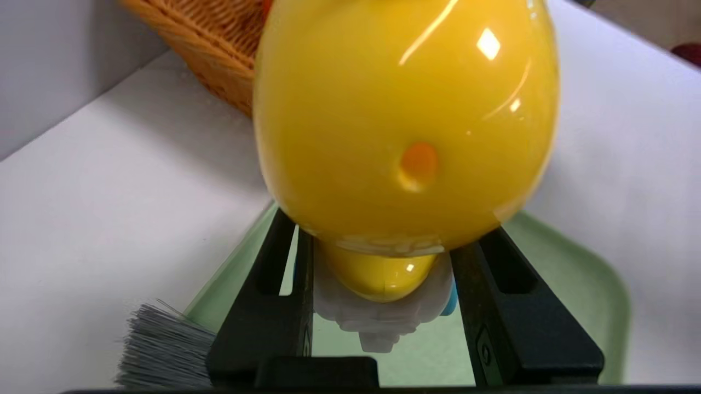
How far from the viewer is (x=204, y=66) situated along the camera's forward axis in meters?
0.252

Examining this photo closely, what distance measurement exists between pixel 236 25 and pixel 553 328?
34.1cm

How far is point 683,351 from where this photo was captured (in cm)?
26.8

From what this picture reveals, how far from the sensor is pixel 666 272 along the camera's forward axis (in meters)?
0.300

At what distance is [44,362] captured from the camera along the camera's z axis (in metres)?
0.197

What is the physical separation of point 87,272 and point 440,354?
232mm

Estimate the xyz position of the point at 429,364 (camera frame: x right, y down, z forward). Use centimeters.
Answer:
(5.3, 11.0, 22.7)

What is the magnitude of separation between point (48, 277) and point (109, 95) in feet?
0.483

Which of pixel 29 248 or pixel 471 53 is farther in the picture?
pixel 29 248

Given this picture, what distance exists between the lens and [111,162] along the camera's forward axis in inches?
10.19

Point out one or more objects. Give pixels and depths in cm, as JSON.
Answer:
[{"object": "duck toy", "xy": [406, 121], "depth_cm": 5.7}]

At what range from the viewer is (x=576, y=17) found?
1.546 ft

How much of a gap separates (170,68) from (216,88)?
62 millimetres

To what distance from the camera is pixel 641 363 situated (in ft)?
0.841

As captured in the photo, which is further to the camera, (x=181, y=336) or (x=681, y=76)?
(x=681, y=76)

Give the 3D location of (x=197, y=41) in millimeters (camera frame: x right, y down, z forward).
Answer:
(-95, -97, 222)

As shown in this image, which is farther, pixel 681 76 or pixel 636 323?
pixel 681 76

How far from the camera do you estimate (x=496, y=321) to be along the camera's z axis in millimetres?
74
